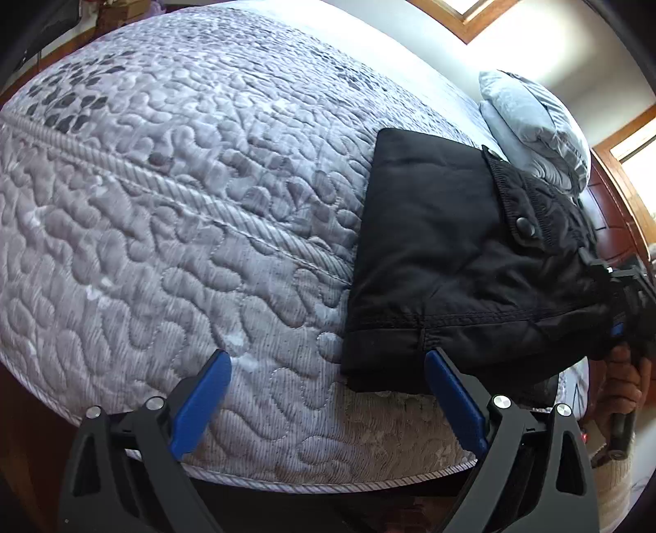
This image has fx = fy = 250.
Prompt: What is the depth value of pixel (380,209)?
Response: 19.1 centimeters

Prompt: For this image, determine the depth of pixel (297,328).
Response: 15.9 centimeters

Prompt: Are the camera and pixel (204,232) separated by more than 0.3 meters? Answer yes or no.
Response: no

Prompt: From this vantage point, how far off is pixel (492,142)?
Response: 77.0 centimeters

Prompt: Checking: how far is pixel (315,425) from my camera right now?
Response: 14.2 centimeters

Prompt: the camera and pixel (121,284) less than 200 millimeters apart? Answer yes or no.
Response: yes

